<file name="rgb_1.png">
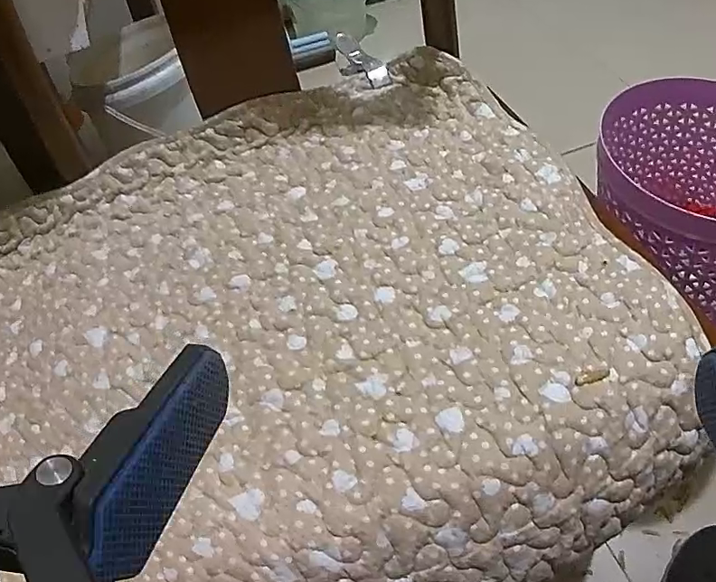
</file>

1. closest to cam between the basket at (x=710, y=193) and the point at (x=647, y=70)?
basket at (x=710, y=193)
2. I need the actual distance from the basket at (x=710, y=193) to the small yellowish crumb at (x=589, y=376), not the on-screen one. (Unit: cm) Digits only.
36.8
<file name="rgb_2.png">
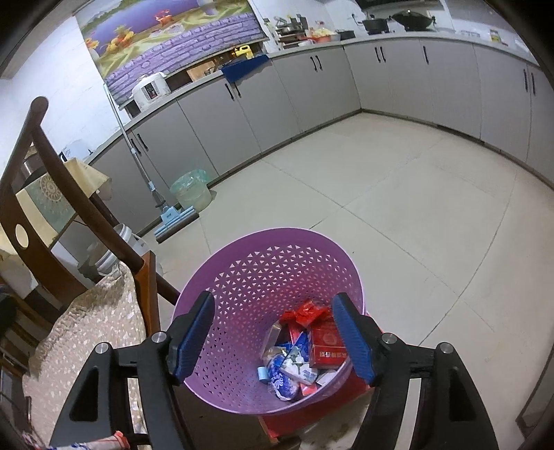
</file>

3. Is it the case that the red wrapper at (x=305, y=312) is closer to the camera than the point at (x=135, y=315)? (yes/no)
No
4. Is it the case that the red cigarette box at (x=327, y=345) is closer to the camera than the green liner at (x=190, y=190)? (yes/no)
Yes
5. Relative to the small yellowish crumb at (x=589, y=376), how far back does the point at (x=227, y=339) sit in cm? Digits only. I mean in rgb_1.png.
7.3
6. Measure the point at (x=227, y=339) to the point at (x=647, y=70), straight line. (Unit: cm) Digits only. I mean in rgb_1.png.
121.9
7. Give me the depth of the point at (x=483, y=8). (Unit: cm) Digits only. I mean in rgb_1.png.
142.9
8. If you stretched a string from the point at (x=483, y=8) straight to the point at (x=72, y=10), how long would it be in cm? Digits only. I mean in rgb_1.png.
133.5
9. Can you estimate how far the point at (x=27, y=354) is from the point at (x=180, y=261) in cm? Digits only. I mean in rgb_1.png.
14.2
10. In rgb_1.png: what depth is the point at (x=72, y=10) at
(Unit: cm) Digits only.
39.8
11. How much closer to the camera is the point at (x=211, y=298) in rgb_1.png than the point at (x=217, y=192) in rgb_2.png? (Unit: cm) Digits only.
102.3
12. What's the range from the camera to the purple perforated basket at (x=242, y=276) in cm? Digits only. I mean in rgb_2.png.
28.6
